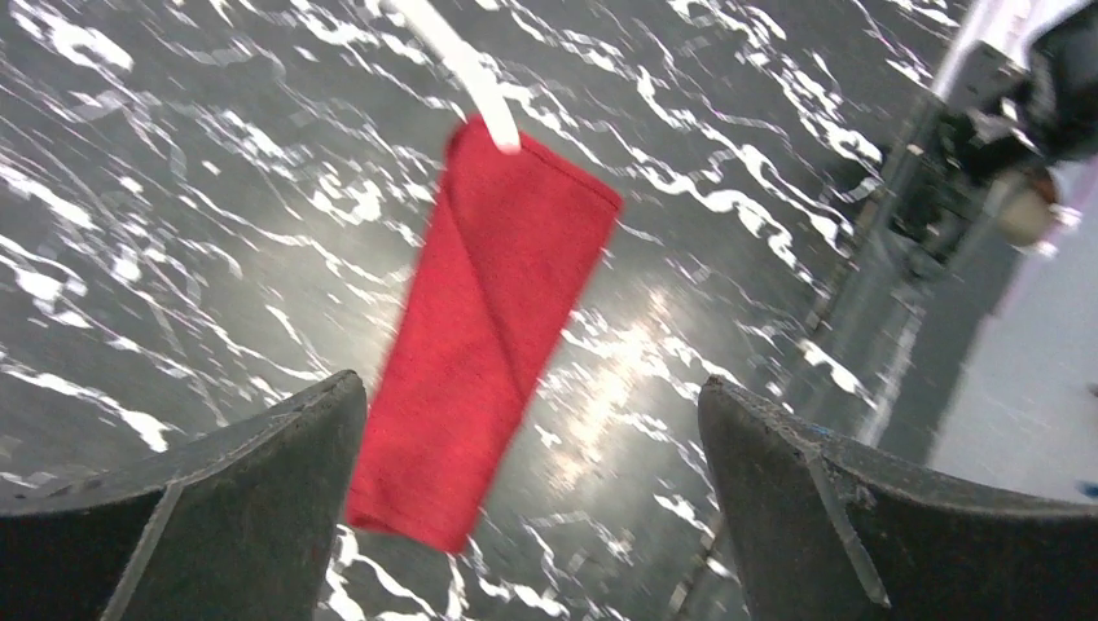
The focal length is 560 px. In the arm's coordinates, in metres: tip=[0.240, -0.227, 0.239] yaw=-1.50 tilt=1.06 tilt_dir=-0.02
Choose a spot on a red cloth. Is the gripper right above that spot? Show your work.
Red cloth: pixel (523, 216)
Where the gripper would land: (478, 401)
Gap right in the picture ≈ 0.027 m
Gap up in the picture ≈ 0.120 m
Picture right, in the arm's axes = (cos(yaw), sin(yaw)) = (cos(-1.50), sin(-1.50)) = (0.071, -0.997)
Picture up, in the arm's axes = (-sin(yaw), cos(yaw)) = (0.997, 0.071)
Move = gap right · picture right + gap up · picture up = 0.027 · (0.071, -0.997) + 0.120 · (0.997, 0.071) = (0.122, -0.018) m
New position = tip + move = (0.240, -0.227) + (0.122, -0.018) = (0.362, -0.245) m
Length of the move = √(0.122² + (-0.018)²) = 0.123 m
Lined up (within 0.02 m)? 0.123 ≥ 0.02, so no
